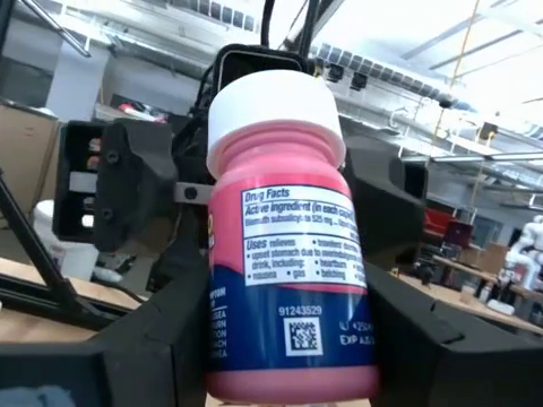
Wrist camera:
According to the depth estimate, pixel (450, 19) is three hundred thirty-seven centimetres from the camera.
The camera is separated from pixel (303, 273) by seven centimetres.
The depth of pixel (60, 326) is fifty-three centimetres.
